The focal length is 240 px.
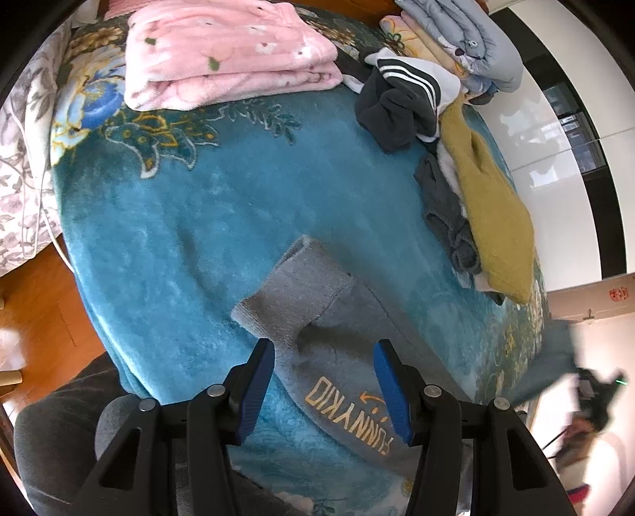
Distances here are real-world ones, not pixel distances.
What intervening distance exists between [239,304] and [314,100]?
12.13 inches

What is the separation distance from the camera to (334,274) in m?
0.228

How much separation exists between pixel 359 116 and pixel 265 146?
0.600 ft

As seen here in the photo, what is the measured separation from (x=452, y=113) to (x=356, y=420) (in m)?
0.540

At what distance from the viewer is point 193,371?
16.1 cm

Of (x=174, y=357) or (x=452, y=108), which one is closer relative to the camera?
(x=174, y=357)

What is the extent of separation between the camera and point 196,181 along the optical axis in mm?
185

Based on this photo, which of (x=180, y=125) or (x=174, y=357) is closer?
(x=174, y=357)

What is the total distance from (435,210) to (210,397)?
1.282 feet

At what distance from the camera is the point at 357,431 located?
22.0 centimetres

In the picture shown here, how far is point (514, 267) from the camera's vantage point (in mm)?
293

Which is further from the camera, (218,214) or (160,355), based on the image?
(218,214)

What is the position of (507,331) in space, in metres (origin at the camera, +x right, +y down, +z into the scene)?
(0.534, 0.160, 0.533)

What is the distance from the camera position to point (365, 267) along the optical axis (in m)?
0.277

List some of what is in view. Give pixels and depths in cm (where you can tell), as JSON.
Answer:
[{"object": "teal floral blanket", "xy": [199, 222], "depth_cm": 18.3}, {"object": "folded pink blanket", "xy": [226, 64]}, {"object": "grey sweatshirt", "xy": [341, 357], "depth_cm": 22.7}]

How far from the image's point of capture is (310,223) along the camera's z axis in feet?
0.805

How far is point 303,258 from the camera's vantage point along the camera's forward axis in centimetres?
21.8

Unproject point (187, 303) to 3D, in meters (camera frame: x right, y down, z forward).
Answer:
(-0.103, 0.021, 0.167)
